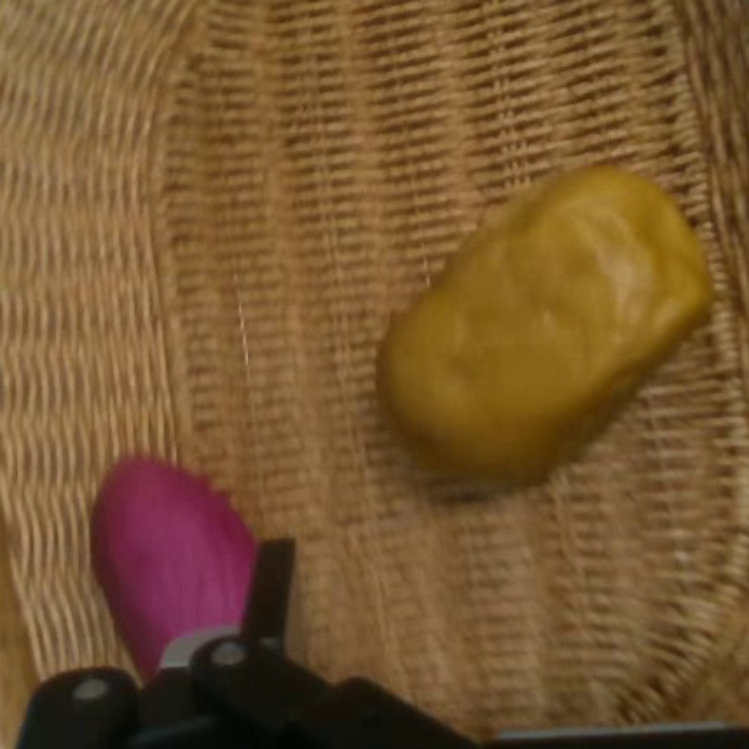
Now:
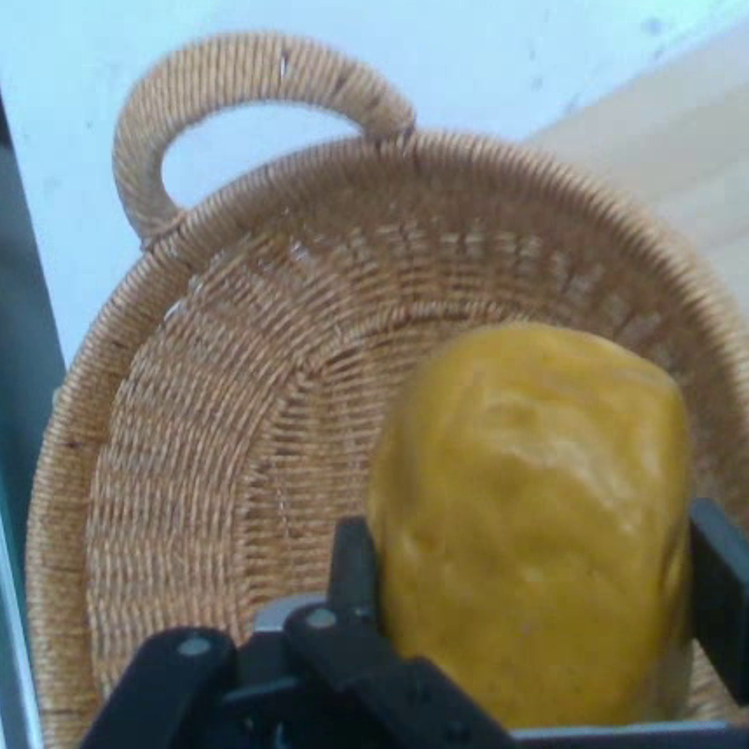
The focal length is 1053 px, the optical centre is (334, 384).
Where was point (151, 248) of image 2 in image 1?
out of view
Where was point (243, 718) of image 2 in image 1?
moved
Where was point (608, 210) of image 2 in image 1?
out of view
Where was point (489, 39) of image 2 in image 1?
out of view
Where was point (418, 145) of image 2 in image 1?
out of view
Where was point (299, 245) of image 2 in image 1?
out of view
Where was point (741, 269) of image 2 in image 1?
out of view
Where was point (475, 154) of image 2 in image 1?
out of view
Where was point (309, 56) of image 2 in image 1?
out of view
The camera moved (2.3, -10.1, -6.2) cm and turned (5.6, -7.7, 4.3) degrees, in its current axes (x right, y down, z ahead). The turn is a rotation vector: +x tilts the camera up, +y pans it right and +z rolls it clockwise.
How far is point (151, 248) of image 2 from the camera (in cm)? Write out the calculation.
In image 1: out of view, so can't triangulate
Depth ≈ 37.3 cm
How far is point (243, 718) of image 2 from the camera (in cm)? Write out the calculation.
In image 1: it moved, so can't triangulate
Depth ≈ 12.9 cm
